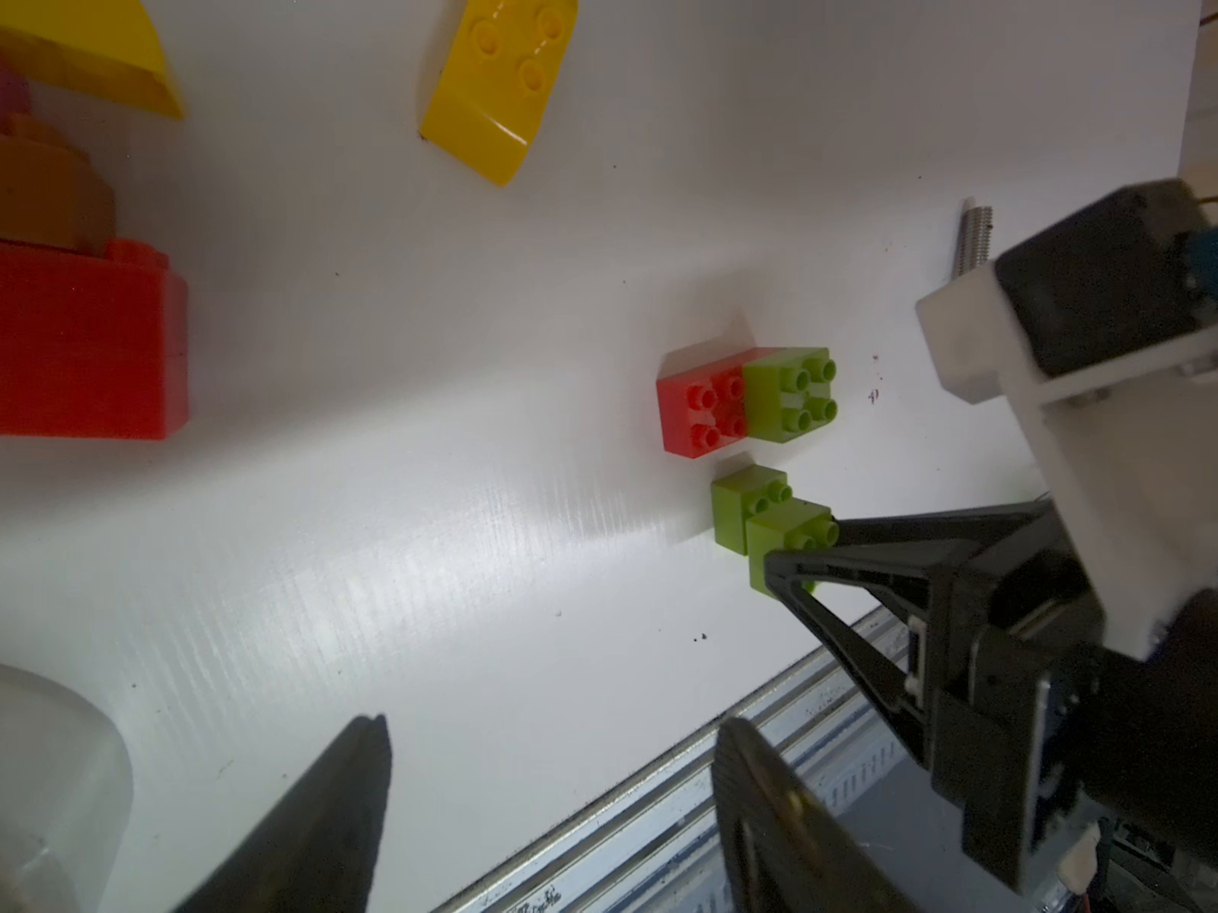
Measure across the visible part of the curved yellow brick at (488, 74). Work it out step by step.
True size: about 3.2 cm
Edges: (446, 58), (549, 97)
Size in pixels = sqrt((549 - 446)^2 + (97 - 58)^2) = 110 px
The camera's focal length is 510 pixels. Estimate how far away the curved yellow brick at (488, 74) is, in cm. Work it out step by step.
Depth = focal length * true size / size in pixels = 510 * 3.2 / 110 = 14.8 cm
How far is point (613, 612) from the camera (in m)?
0.234
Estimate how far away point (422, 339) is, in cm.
17.6
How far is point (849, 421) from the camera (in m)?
0.286
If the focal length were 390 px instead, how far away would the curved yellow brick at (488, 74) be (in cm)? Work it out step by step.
Depth = focal length * true size / size in pixels = 390 * 3.2 / 110 = 11.3 cm
